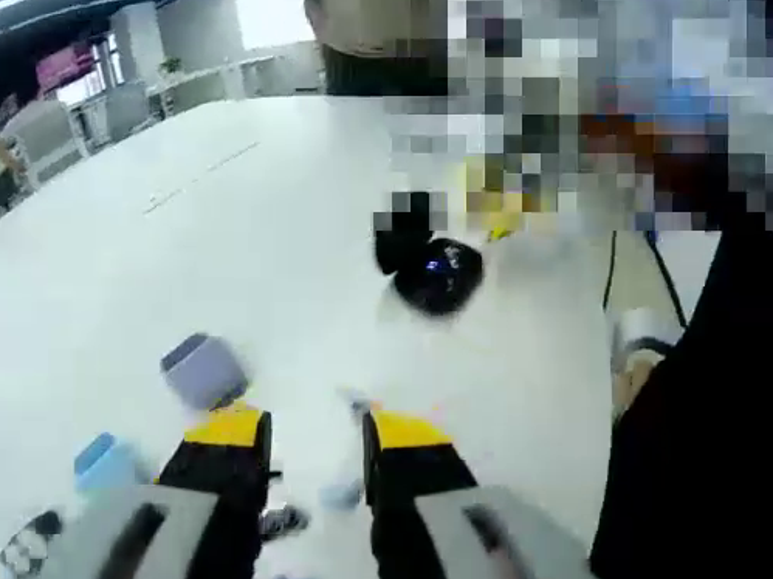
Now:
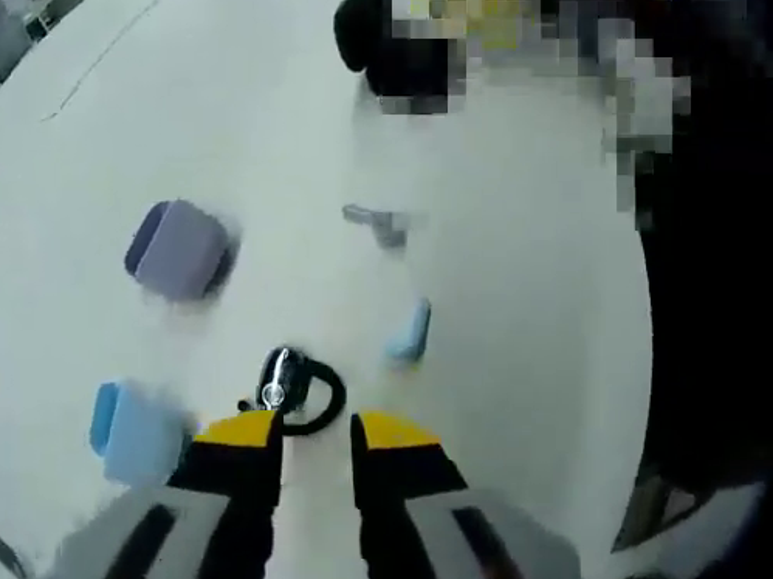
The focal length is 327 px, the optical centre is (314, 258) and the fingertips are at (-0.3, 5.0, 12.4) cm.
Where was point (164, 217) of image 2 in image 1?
[200, 347]
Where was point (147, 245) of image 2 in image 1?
[181, 359]
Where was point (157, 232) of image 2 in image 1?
[191, 354]
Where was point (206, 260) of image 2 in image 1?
[221, 387]
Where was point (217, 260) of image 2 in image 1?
[228, 390]
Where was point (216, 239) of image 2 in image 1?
[232, 376]
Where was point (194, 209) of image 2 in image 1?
[223, 349]
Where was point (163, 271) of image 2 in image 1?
[186, 382]
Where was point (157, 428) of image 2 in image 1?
[131, 478]
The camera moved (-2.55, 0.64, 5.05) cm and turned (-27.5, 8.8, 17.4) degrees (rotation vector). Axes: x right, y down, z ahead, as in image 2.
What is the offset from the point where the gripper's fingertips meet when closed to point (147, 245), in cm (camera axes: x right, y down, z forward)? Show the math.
In image 1: (181, 359)
Lens distortion: too large to triangulate
Estimated depth ≈ 16.7 cm
Right of the camera ≈ -9.4 cm
Down from the camera ≈ -0.7 cm
Offset = (right, down, depth) - fingertips = (-9.4, -0.7, 16.7) - (-0.3, 5.0, 12.4) = (-9.1, -5.7, 4.3) cm
Would the fingertips close on that exact spot? no
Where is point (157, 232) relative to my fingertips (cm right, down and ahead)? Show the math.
In image 1: (191, 354)
Lens distortion: small
Without the rotation = (191, 354) rotated by (27.5, -8.8, -17.4) degrees = (150, 238)
Parallax in x = 150 - 157 = -7 px, too small to triangulate
Estimated depth ≈ 14.9 cm
Right of the camera ≈ -7.8 cm
Down from the camera ≈ -1.3 cm
Offset = (right, down, depth) - fingertips = (-7.8, -1.3, 14.9) - (-0.3, 5.0, 12.4) = (-7.5, -6.3, 2.5) cm
Would the fingertips close on that exact spot? no
